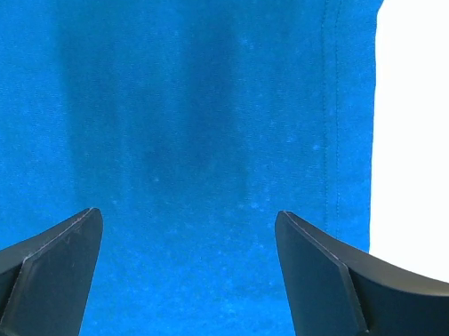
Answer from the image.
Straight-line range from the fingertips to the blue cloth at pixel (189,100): 6.4 centimetres.
